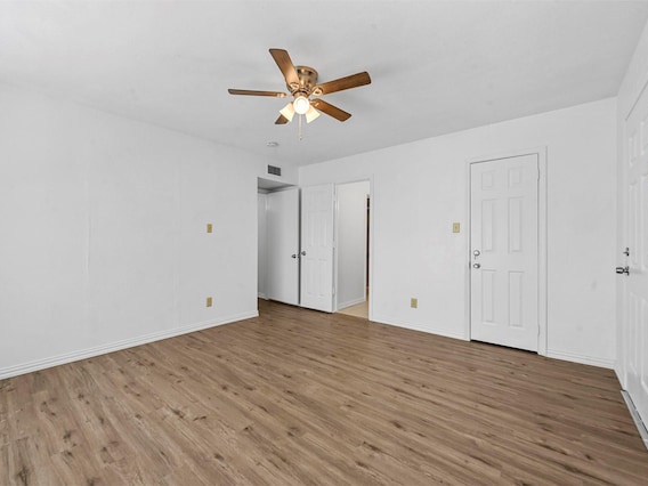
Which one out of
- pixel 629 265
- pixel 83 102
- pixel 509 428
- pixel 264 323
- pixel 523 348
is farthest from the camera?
pixel 264 323

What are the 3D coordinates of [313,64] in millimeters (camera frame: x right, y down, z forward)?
(-88, -1336, 2261)

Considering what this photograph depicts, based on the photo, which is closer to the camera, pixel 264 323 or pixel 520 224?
pixel 520 224

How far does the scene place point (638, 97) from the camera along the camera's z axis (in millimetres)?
2187

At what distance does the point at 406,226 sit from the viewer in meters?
4.21

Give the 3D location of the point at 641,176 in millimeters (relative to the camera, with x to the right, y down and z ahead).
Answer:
(2142, -451, 2160)

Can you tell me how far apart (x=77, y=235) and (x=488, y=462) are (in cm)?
378

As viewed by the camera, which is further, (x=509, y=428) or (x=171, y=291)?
(x=171, y=291)

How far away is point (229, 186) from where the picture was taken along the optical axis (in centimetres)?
430

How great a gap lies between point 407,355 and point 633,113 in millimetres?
2692

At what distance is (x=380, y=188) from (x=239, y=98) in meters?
2.39

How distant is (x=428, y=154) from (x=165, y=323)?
3.95 meters

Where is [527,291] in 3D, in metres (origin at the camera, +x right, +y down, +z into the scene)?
(2.18, 0.52, 3.37)

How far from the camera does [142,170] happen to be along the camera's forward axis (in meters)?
3.38

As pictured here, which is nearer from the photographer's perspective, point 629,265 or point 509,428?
point 509,428

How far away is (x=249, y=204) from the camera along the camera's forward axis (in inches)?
180

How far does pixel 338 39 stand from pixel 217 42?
2.67 feet

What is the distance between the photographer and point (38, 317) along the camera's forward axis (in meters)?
2.66

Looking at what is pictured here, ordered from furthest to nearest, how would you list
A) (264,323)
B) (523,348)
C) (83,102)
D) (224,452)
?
(264,323)
(523,348)
(83,102)
(224,452)

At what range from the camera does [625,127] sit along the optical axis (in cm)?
258

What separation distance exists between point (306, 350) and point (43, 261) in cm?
269

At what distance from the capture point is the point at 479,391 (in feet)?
8.14

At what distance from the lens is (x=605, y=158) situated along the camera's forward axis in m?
3.00
